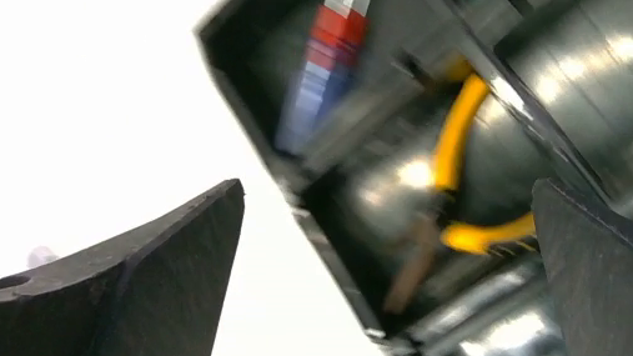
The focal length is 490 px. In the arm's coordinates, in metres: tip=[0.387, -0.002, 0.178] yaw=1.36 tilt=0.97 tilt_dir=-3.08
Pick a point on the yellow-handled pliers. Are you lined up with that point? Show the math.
Yellow-handled pliers: at (508, 236)
Where the gripper would land if lowered vertically: (492, 172)
Gap right in the picture: about 0.019 m
Gap up in the picture: about -0.031 m
Picture right, in the arm's axes = (cos(yaw), sin(yaw)) = (cos(1.36), sin(1.36)) = (0.209, 0.978)
Picture up, in the arm's axes = (-sin(yaw), cos(yaw)) = (-0.978, 0.209)
Move = gap right * picture right + gap up * picture up = 0.019 * (0.209, 0.978) + (-0.031) * (-0.978, 0.209) = (0.034, 0.012) m
New position = tip + move = (0.387, -0.002) + (0.034, 0.012) = (0.421, 0.010) m
Length of the move = sqrt(0.034^2 + 0.012^2) = 0.036 m
Lined up (within 0.02 m)? 0.036 >= 0.02, so no
